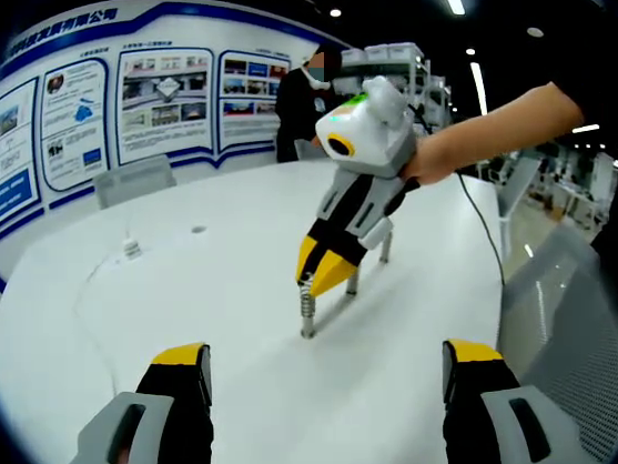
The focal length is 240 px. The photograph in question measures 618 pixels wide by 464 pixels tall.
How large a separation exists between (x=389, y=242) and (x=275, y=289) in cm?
20.1

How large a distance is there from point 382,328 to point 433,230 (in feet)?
1.173

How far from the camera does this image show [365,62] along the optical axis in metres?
2.093

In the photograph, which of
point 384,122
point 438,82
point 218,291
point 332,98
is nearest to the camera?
point 384,122

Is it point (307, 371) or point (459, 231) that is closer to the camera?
point (307, 371)

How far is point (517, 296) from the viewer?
263mm

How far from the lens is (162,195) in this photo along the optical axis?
816 millimetres

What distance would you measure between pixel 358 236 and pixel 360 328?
131 mm

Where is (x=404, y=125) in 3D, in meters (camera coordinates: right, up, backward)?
(0.081, 0.092, -0.177)

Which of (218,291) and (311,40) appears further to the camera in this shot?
(311,40)

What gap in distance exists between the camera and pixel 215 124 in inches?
81.60

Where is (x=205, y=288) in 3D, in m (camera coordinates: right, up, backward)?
(-0.159, -0.085, -0.330)

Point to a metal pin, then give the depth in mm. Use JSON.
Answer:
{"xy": [306, 323], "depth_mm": 245}

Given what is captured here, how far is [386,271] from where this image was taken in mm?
374

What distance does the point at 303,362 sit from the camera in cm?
22.2

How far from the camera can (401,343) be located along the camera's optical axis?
238 millimetres

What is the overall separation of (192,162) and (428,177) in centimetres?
230.6

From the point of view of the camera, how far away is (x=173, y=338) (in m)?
0.236
